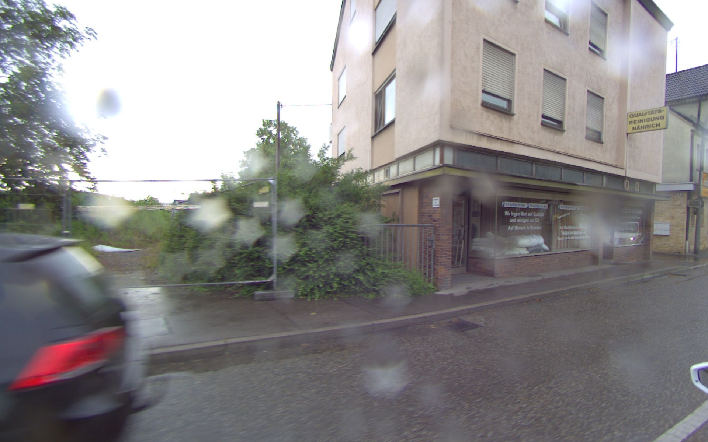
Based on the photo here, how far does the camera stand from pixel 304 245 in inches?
271

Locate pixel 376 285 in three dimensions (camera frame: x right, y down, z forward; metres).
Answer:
(0.39, 1.16, 7.08)

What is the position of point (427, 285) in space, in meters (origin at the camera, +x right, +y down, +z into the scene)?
(1.48, 1.25, 7.63)

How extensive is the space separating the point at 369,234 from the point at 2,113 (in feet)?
31.8

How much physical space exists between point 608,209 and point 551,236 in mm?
6056

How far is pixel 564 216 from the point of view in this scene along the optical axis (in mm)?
12952

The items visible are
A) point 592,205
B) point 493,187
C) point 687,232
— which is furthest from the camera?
point 687,232

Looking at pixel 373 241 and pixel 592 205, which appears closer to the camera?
pixel 373 241

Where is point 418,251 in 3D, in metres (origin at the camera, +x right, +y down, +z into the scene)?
(1.45, 0.62, 8.49)

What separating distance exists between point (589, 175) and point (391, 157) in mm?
7476

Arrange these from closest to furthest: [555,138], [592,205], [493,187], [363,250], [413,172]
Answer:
[363,250]
[413,172]
[493,187]
[555,138]
[592,205]

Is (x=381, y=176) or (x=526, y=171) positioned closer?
(x=526, y=171)

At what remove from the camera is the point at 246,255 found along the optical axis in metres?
6.95

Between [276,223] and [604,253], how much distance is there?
12978mm

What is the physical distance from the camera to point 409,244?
29.3ft

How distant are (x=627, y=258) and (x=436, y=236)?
37.1 feet

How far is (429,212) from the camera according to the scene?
7.98 metres

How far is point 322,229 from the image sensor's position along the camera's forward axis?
7.09m

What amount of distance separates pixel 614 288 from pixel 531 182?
3015 mm

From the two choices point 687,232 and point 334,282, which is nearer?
point 334,282

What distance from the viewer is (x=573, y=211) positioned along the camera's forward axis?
43.0ft

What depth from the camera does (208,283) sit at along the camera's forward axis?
23.2 feet

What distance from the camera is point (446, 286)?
7.77 m
